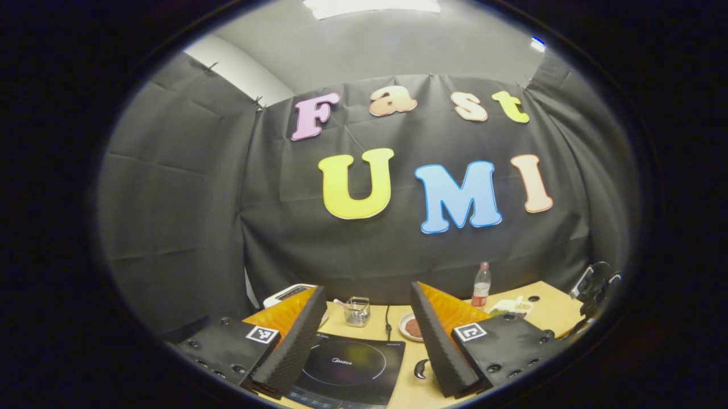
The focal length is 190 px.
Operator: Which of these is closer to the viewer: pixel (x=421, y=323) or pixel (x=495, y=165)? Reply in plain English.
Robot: Between pixel (x=421, y=323) and pixel (x=495, y=165), the lens is nearest to pixel (x=421, y=323).
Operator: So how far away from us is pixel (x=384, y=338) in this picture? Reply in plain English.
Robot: Pixel (x=384, y=338) has a depth from the camera of 0.451 metres.
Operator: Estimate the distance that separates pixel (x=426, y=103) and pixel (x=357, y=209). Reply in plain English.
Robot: Pixel (x=426, y=103) and pixel (x=357, y=209) are 0.735 metres apart.
